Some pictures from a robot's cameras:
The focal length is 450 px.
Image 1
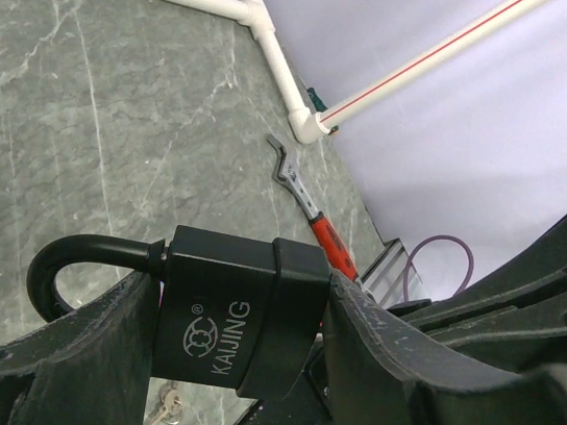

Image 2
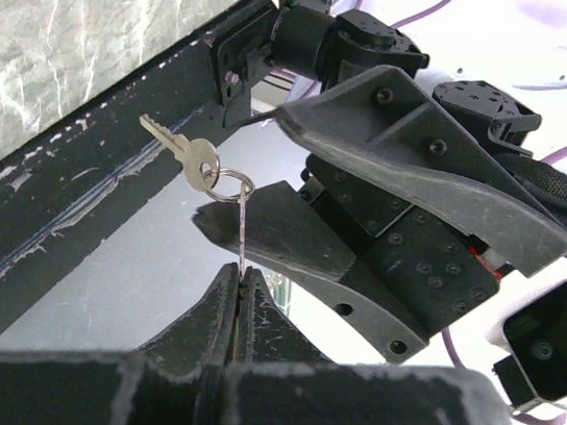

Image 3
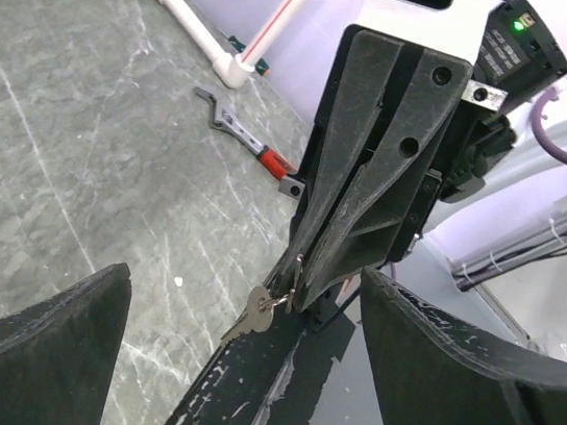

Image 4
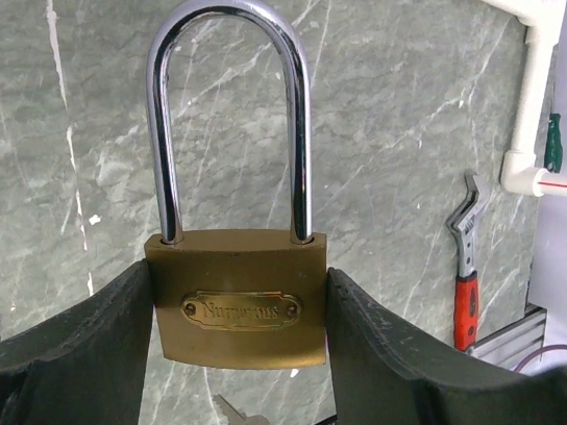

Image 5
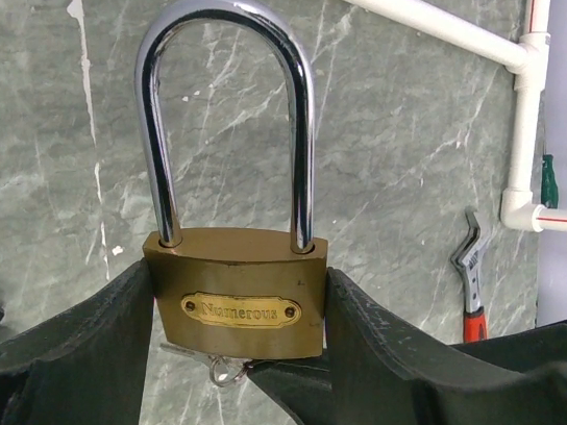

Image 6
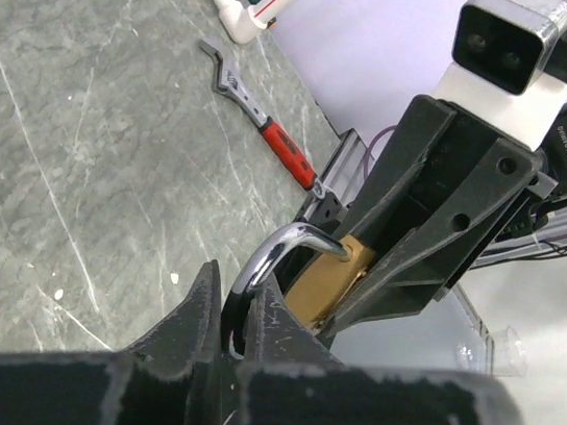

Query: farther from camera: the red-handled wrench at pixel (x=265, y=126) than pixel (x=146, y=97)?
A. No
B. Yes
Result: B
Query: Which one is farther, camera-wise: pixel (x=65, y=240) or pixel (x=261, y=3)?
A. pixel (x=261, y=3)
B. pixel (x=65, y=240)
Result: A
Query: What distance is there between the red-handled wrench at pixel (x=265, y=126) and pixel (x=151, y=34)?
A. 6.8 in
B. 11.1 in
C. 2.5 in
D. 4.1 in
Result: A
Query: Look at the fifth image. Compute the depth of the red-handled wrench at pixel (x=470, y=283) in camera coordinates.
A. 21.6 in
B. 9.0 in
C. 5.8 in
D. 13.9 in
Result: A
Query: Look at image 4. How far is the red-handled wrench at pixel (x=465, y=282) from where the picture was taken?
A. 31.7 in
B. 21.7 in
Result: B
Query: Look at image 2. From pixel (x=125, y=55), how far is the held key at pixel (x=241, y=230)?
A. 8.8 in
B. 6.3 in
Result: A
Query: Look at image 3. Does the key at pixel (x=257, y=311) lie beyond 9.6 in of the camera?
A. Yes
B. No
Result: B
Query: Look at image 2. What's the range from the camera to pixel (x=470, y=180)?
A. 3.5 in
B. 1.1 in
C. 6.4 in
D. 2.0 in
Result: C
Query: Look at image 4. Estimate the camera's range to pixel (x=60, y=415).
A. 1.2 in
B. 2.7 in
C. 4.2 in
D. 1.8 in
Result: B
